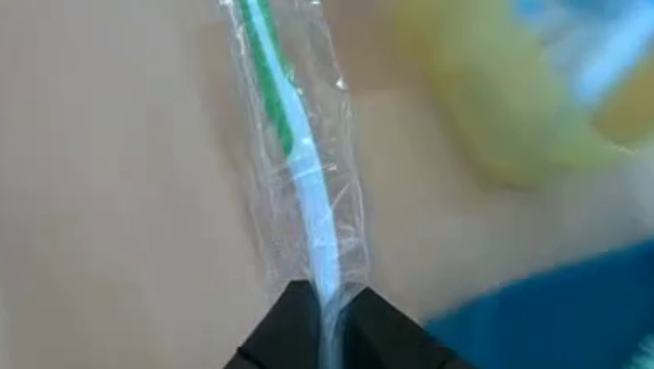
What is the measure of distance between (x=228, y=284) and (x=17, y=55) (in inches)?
4.69

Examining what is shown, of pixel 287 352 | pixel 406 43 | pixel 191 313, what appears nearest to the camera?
pixel 287 352

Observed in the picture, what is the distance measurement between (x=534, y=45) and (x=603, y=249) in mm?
117

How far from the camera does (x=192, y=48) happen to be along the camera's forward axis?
0.754 feet

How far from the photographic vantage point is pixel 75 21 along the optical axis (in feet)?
0.708

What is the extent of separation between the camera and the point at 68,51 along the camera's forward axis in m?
0.211

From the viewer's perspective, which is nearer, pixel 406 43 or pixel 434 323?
pixel 434 323

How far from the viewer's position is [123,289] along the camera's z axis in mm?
190

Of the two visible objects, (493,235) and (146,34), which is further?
(493,235)

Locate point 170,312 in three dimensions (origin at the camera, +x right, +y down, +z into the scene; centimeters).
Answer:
(-5.7, 4.6, 19.4)

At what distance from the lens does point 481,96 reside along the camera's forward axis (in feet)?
0.791

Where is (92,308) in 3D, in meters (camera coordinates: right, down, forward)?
(-0.082, 0.043, 0.185)

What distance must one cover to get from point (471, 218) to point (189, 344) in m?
0.134

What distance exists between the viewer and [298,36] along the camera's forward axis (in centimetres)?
24.9

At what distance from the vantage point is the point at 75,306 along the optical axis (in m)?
0.183

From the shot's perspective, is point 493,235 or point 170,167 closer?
point 170,167

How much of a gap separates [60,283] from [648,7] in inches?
9.81

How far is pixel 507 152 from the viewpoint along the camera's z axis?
24.2 cm

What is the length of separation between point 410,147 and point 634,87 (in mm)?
144

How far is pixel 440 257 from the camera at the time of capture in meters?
0.239

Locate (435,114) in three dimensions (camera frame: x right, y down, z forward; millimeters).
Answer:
(49, -32, 261)

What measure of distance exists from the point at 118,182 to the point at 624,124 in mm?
252

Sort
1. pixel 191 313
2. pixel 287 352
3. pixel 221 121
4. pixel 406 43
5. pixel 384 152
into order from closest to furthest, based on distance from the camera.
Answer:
1. pixel 287 352
2. pixel 191 313
3. pixel 221 121
4. pixel 384 152
5. pixel 406 43
